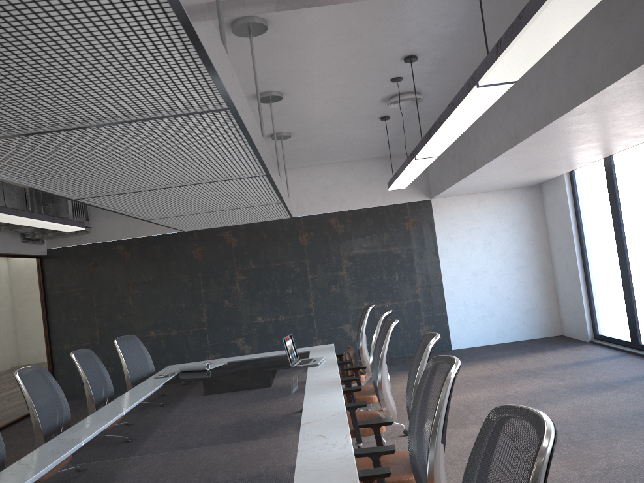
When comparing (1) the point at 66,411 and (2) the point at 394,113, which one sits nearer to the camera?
(1) the point at 66,411

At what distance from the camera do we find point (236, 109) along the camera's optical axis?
7.70ft

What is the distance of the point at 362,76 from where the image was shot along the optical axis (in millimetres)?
5436

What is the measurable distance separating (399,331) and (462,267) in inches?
59.7

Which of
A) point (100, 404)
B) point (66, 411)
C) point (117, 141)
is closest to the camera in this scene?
point (117, 141)

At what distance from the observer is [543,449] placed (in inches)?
51.9

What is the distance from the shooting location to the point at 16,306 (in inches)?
344

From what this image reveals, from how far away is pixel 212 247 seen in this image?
970cm

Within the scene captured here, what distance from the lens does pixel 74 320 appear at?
9634 millimetres

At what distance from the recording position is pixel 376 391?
14.7ft

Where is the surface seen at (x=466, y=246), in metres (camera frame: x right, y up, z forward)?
(2.42, -0.08, 9.71)

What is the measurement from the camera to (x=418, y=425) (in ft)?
8.14

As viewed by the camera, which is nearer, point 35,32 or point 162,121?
point 35,32

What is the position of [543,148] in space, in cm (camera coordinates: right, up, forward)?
(227, 95, 592)

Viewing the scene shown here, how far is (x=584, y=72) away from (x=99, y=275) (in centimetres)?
810

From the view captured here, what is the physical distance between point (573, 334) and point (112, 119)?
8629mm

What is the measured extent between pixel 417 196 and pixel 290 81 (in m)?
4.88

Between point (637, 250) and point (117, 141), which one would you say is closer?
point (117, 141)

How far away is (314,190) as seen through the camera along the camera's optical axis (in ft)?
32.0

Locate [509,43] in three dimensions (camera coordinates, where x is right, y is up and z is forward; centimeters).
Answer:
(82, 86, 253)

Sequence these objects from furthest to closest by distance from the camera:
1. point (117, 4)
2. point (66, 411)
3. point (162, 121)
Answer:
1. point (66, 411)
2. point (162, 121)
3. point (117, 4)

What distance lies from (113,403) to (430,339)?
2.85 meters

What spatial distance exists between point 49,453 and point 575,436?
387 cm
